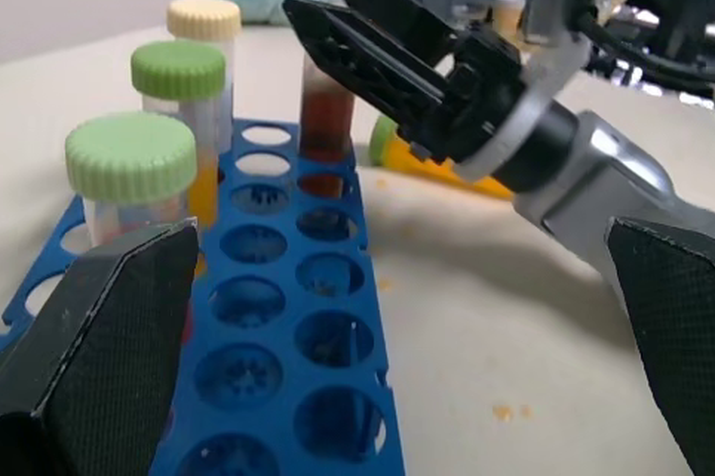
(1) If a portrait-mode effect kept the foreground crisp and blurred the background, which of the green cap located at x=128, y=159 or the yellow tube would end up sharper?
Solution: the green cap
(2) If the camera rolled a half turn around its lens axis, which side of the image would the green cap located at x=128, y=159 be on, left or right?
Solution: right
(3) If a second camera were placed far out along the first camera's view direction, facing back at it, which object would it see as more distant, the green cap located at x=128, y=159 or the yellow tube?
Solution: the green cap
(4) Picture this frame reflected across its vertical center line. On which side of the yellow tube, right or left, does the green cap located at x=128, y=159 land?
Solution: right
